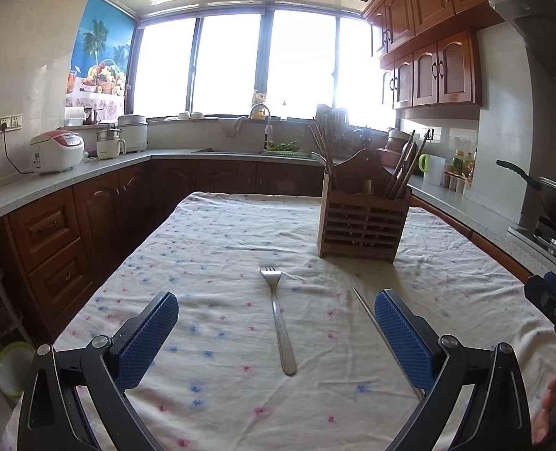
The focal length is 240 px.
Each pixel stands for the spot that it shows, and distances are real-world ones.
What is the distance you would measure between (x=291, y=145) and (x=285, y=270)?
1307mm

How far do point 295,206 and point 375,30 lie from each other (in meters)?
1.94

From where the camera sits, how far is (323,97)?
188.2 cm

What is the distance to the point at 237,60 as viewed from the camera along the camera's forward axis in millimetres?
1771

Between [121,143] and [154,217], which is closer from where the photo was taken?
[121,143]

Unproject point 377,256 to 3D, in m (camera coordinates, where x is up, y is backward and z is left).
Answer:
(-0.054, -0.392, -0.175)

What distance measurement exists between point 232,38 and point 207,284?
2.31 m

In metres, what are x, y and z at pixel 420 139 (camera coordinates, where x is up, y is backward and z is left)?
(0.690, -1.586, -1.153)

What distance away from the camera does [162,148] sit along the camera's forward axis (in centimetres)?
180.2

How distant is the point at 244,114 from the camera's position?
6.351 ft

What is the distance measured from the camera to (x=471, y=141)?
1.01 m

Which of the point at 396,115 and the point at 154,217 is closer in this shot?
the point at 154,217

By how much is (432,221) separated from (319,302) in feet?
1.79

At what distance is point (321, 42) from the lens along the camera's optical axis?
169.5 cm

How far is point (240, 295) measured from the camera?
287 millimetres

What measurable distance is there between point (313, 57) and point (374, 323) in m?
2.24

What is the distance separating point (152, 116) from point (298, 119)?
4.614 feet

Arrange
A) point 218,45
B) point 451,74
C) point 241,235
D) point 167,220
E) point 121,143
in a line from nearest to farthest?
point 241,235, point 167,220, point 451,74, point 121,143, point 218,45

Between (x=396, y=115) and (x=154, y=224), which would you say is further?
(x=396, y=115)

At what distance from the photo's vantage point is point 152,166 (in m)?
1.37

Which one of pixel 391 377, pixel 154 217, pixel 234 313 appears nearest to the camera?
pixel 391 377

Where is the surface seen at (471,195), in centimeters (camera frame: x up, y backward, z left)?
(13.9, -83.4, -90.3)

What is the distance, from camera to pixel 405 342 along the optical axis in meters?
0.07
